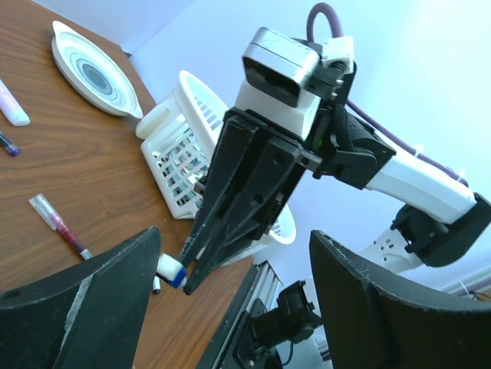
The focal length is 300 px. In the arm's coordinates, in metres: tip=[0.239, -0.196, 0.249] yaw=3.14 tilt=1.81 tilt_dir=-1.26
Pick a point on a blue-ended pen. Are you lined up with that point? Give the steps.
Blue-ended pen: at (12, 150)
Spot straight below the gripper: (182, 269)
Offset right in the picture ≈ -0.141 m
Offset up in the picture ≈ 0.213 m
Picture right, in the arm's axes = (cos(yaw), sin(yaw)) = (cos(3.14), sin(3.14)) = (-1.000, 0.002)
Picture up, in the arm's axes = (-sin(yaw), cos(yaw)) = (-0.002, -1.000)
Move = offset right × picture right + offset up × picture up = -0.141 × (-1.000, 0.002) + 0.213 × (-0.002, -1.000) = (0.141, -0.213) m
New position = tip + move = (0.239, -0.196) + (0.141, -0.213) = (0.380, -0.409) m
Length of the move = √(0.141² + (-0.213)²) = 0.255 m
Lined up (within 0.02 m)? 0.255 ≥ 0.02, so no
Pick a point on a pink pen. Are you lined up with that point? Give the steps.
Pink pen: at (12, 111)
Spot straight below the gripper: (182, 269)
Offset right in the picture ≈ -0.181 m
Offset up in the picture ≈ 0.258 m
Picture right, in the arm's axes = (cos(yaw), sin(yaw)) = (cos(3.14), sin(3.14)) = (-1.000, 0.002)
Picture up, in the arm's axes = (-sin(yaw), cos(yaw)) = (-0.002, -1.000)
Move = offset right × picture right + offset up × picture up = -0.181 × (-1.000, 0.002) + 0.258 × (-0.002, -1.000) = (0.180, -0.258) m
New position = tip + move = (0.239, -0.196) + (0.180, -0.258) = (0.419, -0.454) m
Length of the move = √(0.180² + (-0.258)²) = 0.315 m
Lined up (within 0.02 m)? 0.315 ≥ 0.02, so no
